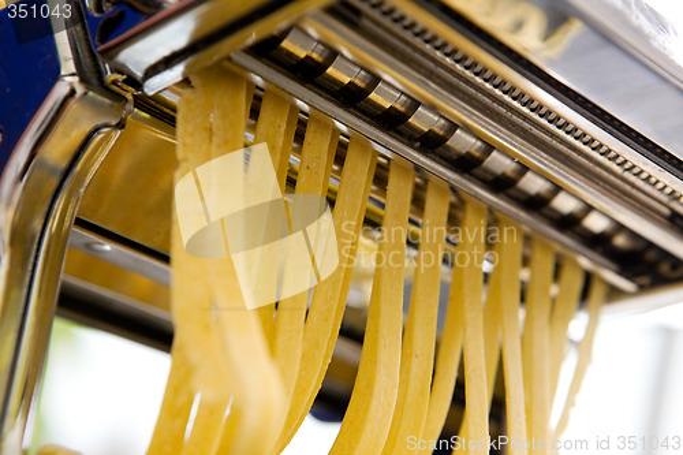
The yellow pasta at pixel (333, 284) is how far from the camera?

Around 12.9 inches.

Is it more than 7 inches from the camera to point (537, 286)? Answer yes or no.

Yes.

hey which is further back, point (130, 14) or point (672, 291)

Point (672, 291).

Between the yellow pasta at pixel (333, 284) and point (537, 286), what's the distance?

Around 3.8 inches.

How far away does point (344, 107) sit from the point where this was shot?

Around 13.0 inches.

